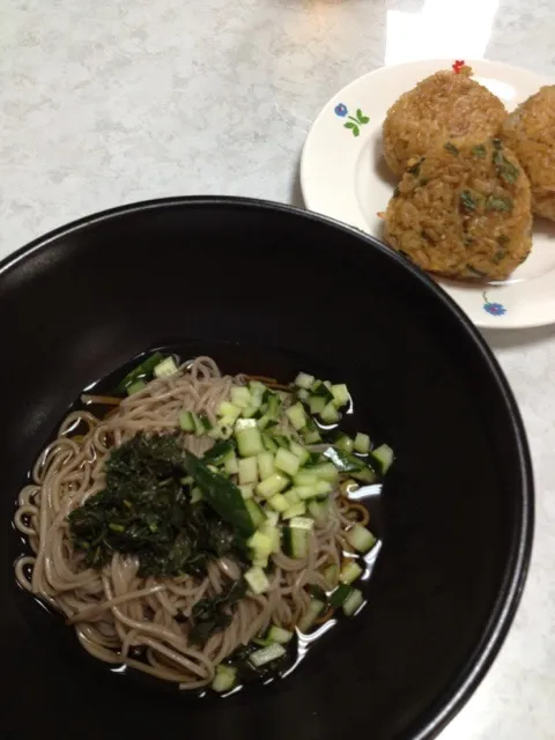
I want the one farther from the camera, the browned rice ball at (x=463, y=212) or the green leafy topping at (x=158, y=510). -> browned rice ball
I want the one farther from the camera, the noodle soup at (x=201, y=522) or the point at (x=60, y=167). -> point at (x=60, y=167)
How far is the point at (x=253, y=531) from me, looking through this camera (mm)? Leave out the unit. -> 398
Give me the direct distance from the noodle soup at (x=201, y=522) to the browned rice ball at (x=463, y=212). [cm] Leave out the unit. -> 18.6
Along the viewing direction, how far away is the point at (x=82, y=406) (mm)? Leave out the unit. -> 449
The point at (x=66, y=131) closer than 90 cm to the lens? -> yes
